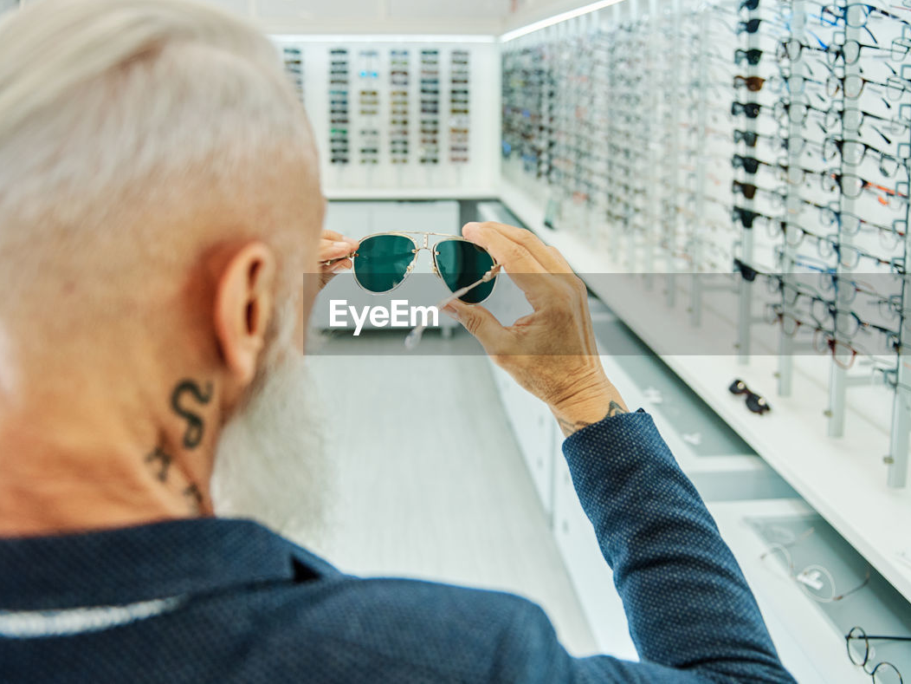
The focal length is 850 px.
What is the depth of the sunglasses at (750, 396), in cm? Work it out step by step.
Opposite edges: (732, 382), (764, 412)
Actual span: about 13.0 cm
Span in the image = sqrt((764 - 732)^2 + (412 - 382)^2) = 44 px
Depth = focal length * actual span / span in the image = 850 * 13.0 / 44 = 251.1 cm
